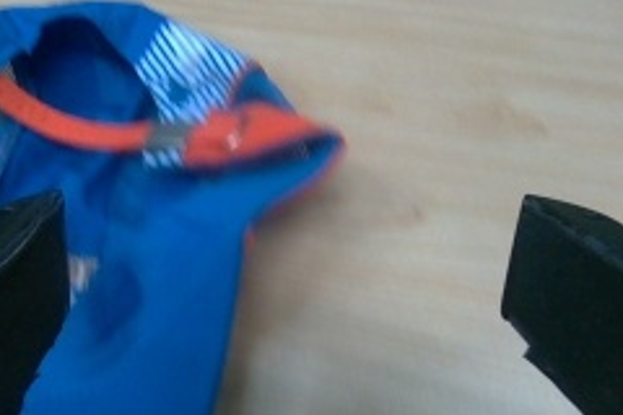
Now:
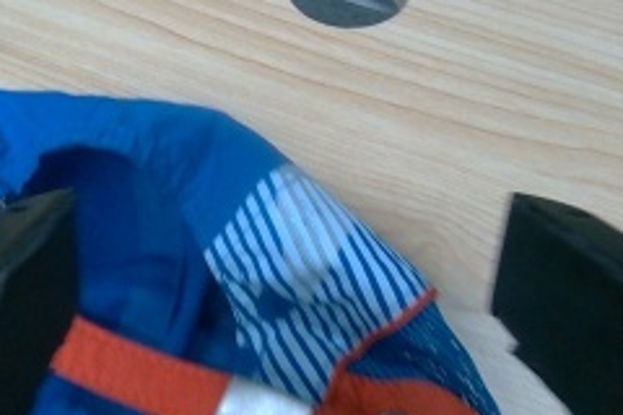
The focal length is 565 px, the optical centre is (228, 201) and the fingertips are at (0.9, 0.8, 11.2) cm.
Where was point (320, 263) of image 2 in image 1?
[197, 59]
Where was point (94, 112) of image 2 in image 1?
[70, 7]
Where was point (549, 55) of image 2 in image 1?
out of view
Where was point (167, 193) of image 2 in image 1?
[114, 41]
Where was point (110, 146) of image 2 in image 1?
[81, 14]
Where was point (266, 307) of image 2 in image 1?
[174, 95]
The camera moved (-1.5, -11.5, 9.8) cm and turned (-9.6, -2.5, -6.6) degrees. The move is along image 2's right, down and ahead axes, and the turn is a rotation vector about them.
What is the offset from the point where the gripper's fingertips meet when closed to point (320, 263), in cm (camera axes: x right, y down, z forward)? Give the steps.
In image 1: (197, 59)
Lens distortion: small
Without the rotation = (197, 59) rotated by (9.6, 2.5, 6.6) degrees = (244, -48)
Shift in y = -48 - 263 = -311 px
Pixels from centre = -48 - 201 = -249 px
Depth = (focal length × move down - pixels from centre × move ahead) / shift = (565 × (-11.5) - (-249) × 9.8) / (-311) = (-6497.5 - (-2440.2)) / (-311) = -4057.3 / (-311) = 13.0 cm
Right of the camera = (x - centre x) × depth / focal length = (320 - 228) × 13.0 / 565 = 2.1 cm
Down from the camera = (y - centre y) × depth / focal length = (263 - 201) × 13.0 / 565 = 1.4 cm
From the fingertips = (right, down, depth) - fingertips = (2.1, 1.4, 13.0) - (0.9, 0.8, 11.2) = (1.2, 0.6, 1.8) cm
Between the fingers? no
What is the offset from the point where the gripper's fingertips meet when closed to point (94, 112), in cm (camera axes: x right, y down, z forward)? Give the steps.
In image 1: (70, 7)
Lens distortion: small
Without the rotation = (70, 7) rotated by (9.6, 2.5, 6.6) degrees = (115, -121)
Shift in y = -121 - 112 = -233 px
Pixels from centre = -121 - 201 = -322 px
Depth = (focal length × move down - pixels from centre × move ahead) / shift = (565 × (-11.5) - (-322) × 9.8) / (-233) = (-6497.5 - (-3155.6)) / (-233) = -3341.9 / (-233) = 14.3 cm
Right of the camera = (x - centre x) × depth / focal length = (94 - 228) × 14.3 / 565 = -3.4 cm
Down from the camera = (y - centre y) × depth / focal length = (112 - 201) × 14.3 / 565 = -2.3 cm
From the fingertips = (right, down, depth) - fingertips = (-3.4, -2.3, 14.3) - (0.9, 0.8, 11.2) = (-4.3, -3.1, 3.1) cm
Between the fingers? no
